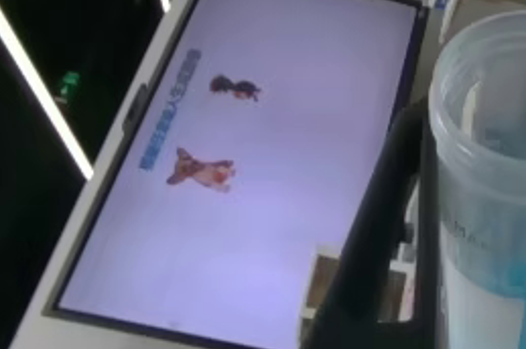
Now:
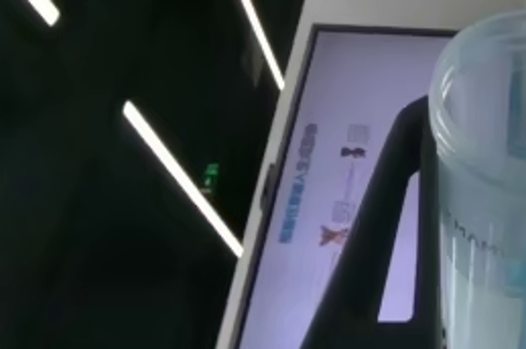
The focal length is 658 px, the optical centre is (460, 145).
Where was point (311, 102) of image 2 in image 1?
[199, 27]
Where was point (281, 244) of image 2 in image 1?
[140, 170]
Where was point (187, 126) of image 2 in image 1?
[51, 27]
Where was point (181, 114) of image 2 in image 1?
[46, 12]
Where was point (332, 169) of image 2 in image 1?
[208, 99]
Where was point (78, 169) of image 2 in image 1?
out of view
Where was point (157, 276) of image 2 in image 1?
out of view
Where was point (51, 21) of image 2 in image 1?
out of view
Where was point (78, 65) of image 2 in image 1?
out of view
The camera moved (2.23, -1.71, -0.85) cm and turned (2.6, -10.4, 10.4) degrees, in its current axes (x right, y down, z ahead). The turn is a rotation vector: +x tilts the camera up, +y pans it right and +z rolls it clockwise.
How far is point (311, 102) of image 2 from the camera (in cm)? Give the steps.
In image 1: (199, 27)
Lens distortion: small
Corrected for the turn = (199, 27) rotated by (-2.6, 10.4, -10.4) degrees = (317, 99)
Parallax in x = 317 - 311 = 6 px, too small to triangulate
Estimated depth: about 330.9 cm
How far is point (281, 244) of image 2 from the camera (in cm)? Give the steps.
In image 1: (140, 170)
Lens distortion: small
Corrected for the turn = (140, 170) rotated by (-2.6, 10.4, -10.4) degrees = (287, 241)
Parallax in x = 287 - 281 = 6 px, too small to triangulate
Estimated depth: about 299.8 cm
